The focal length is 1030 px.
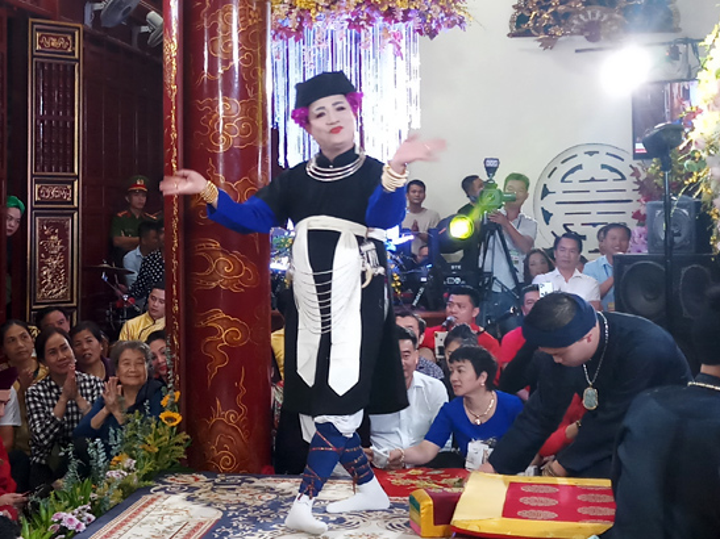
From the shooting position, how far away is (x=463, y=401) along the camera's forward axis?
4.15 m

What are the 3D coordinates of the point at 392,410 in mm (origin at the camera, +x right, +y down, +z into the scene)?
(116, 498, 3623)

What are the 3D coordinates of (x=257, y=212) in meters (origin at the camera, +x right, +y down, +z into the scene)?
(-0.37, -0.21, 3.72)

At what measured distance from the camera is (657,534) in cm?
222

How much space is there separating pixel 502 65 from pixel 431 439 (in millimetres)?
5976

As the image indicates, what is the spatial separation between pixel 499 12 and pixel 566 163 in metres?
1.53

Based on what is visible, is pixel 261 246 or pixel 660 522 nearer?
pixel 660 522

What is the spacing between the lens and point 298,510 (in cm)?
333

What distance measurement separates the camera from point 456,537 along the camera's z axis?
9.53 ft

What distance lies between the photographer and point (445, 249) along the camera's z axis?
746cm

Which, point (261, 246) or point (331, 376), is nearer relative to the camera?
point (331, 376)

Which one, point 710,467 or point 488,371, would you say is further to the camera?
point 488,371

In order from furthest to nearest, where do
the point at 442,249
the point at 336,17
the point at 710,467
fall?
the point at 442,249 > the point at 336,17 > the point at 710,467

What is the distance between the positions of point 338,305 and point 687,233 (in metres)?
1.73

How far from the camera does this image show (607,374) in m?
3.23

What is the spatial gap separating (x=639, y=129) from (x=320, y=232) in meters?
6.35

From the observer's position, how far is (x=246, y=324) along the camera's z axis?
422cm

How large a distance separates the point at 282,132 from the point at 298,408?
3.56m

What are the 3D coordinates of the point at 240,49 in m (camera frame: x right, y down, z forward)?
(-0.49, -0.91, 4.23)

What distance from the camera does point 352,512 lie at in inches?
139

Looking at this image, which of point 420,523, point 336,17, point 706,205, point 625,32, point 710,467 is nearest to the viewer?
point 710,467

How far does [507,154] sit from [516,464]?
6322 millimetres

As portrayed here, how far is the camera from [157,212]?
867 cm
